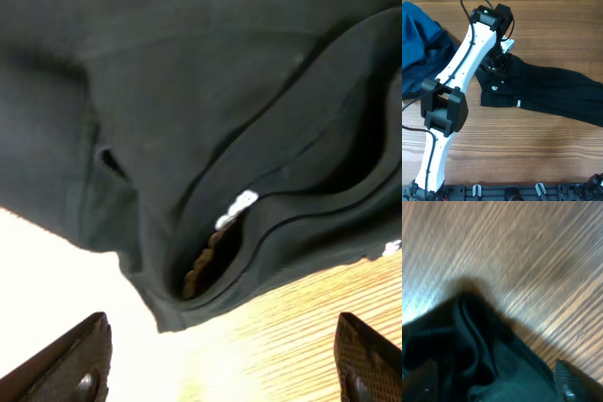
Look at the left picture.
[request] How far are the tips of the gripper jaws from the collar located at (315, 167)? No need to be exact.
[reply] My estimate: 4 in.
